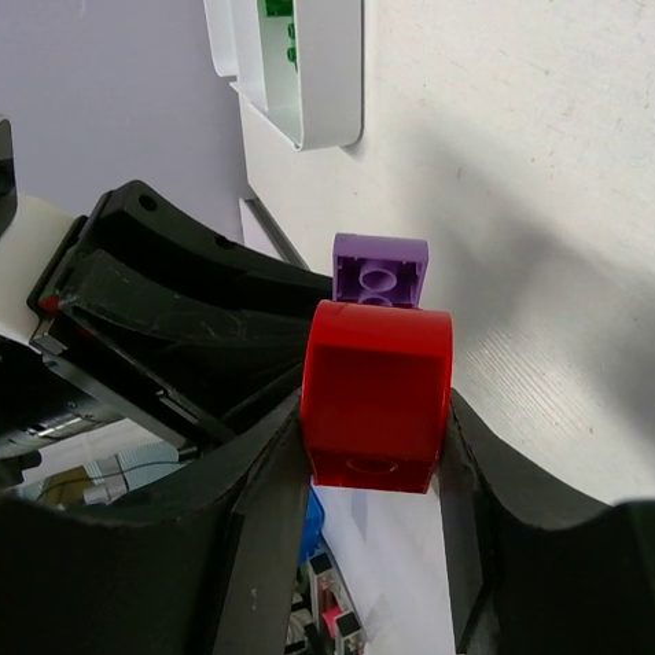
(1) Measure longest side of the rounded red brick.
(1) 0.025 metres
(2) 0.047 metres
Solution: 2
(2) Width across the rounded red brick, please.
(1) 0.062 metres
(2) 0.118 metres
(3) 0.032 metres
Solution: 3
